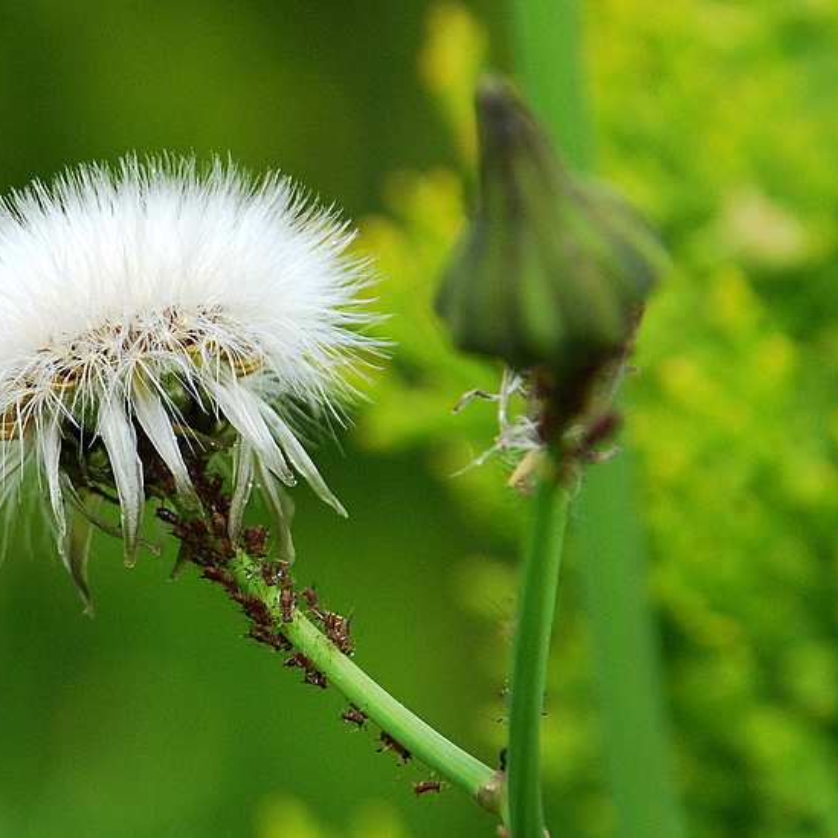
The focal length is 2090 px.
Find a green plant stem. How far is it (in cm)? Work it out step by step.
Location: (533, 649)
Edges: (518, 835), (551, 451)
Size in the image = √((551 - 518)² + (835 - 451)²) = 385 px
Real size ≈ 1.8 cm
Distance = focal length × real size / size in the image = 2090 × 1.8 / 385 = 9.8 cm
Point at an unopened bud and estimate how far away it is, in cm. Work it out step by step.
Location: (544, 260)
Edges: (501, 80), (580, 409)
Size in the image = √((580 - 501)² + (409 - 80)²) = 338 px
Real size ≈ 1.5 cm
Distance = focal length × real size / size in the image = 2090 × 1.5 / 338 = 9.3 cm
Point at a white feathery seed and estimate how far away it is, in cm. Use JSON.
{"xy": [113, 341], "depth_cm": 11.8}
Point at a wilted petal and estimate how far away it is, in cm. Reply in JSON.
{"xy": [164, 441], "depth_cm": 11.4}
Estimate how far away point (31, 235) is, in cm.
12.0
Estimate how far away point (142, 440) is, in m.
0.116
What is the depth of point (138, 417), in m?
0.116
